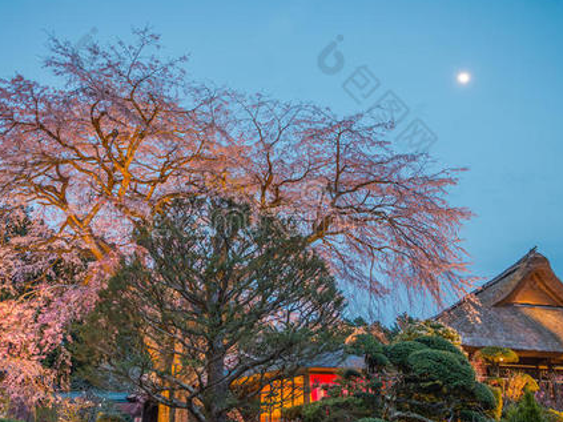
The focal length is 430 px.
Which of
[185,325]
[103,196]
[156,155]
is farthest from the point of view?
[156,155]

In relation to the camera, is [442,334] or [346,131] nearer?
[346,131]

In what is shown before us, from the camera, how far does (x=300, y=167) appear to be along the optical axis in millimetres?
9946

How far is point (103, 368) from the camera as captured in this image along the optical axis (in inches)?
221

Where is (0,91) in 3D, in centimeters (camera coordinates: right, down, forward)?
(-551, -235, 801)

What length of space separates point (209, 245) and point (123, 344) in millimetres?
1791

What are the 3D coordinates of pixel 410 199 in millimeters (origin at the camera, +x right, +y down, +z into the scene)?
(2954, -280, 10171)

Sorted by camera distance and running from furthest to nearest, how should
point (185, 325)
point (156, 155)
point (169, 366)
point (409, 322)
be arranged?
point (409, 322), point (156, 155), point (169, 366), point (185, 325)

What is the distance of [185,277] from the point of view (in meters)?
5.69

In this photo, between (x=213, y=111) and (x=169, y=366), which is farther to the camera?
(x=213, y=111)

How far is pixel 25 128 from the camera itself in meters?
8.38

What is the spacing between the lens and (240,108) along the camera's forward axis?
9.67 metres

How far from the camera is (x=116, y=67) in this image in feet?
27.7

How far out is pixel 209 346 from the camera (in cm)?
590

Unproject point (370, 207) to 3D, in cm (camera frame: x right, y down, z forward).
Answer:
(207, -10, 1029)

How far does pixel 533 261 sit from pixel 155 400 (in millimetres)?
15948

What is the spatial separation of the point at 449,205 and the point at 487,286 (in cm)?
931

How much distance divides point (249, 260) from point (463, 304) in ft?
28.3

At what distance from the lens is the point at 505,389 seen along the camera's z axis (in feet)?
37.7

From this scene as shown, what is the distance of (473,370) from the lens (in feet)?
29.4

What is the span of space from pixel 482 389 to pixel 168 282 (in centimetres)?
690

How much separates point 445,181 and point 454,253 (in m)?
1.89

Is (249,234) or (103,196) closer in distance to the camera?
(249,234)
